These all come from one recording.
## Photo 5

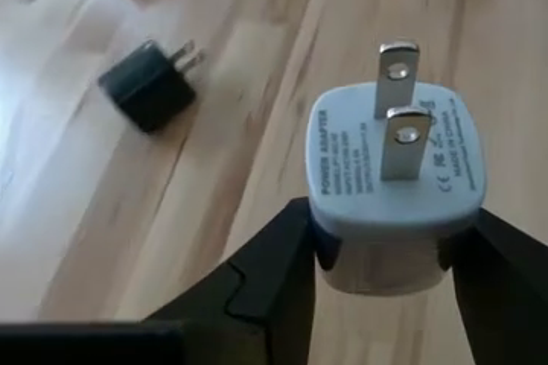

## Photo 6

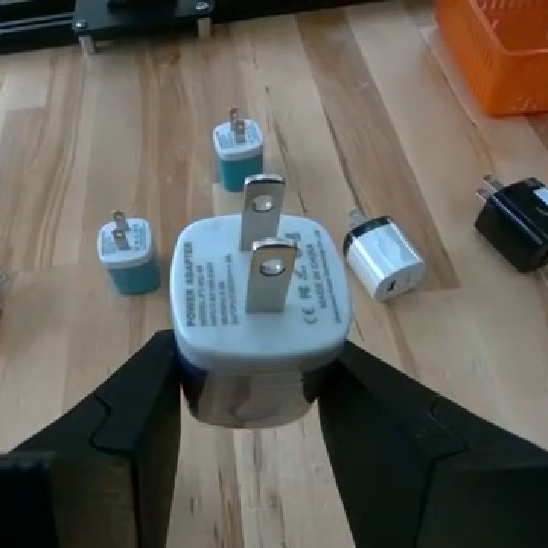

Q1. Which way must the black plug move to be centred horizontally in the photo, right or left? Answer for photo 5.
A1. Right.

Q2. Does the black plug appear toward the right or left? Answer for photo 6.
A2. Right.

